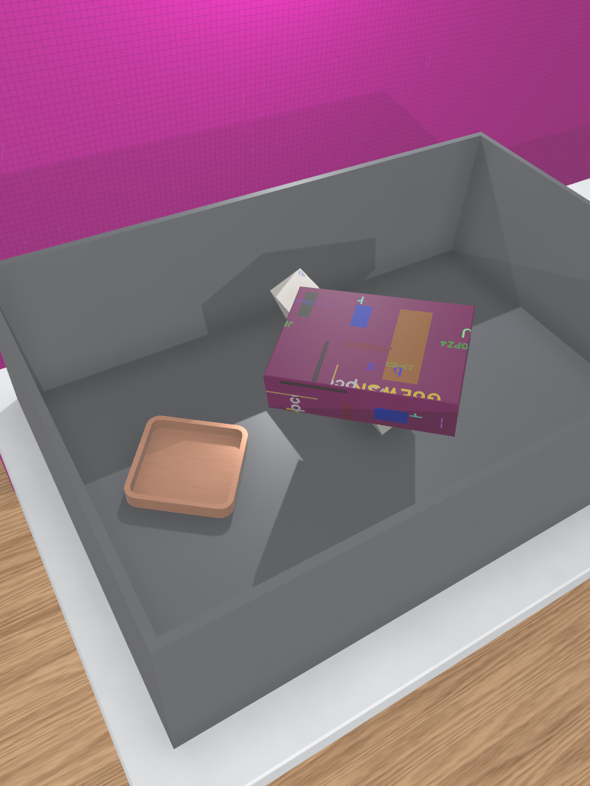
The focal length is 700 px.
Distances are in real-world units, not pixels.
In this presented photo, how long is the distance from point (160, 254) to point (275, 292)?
0.413 ft

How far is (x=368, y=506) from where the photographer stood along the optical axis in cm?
66.3

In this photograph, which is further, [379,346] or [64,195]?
[64,195]

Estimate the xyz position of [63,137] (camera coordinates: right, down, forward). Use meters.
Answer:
(-0.322, -0.356, 0.966)

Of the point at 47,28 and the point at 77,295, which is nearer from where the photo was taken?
the point at 77,295

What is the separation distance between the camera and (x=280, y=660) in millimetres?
507

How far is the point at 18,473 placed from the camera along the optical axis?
67.3 centimetres

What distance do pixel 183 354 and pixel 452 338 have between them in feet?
1.064

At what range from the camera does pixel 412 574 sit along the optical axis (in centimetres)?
53.7

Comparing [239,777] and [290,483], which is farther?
[290,483]

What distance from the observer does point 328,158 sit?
1.238 m

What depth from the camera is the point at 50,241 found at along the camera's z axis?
1.060 metres

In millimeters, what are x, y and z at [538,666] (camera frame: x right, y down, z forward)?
(417, 468, 1188)

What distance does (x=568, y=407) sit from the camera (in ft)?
2.513

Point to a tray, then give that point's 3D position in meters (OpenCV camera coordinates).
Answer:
(187, 467), at (-0.105, 0.073, 0.681)

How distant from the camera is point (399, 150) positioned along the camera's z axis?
4.320 ft

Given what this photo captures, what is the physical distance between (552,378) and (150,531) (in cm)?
47.9

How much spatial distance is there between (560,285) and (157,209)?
0.639 m
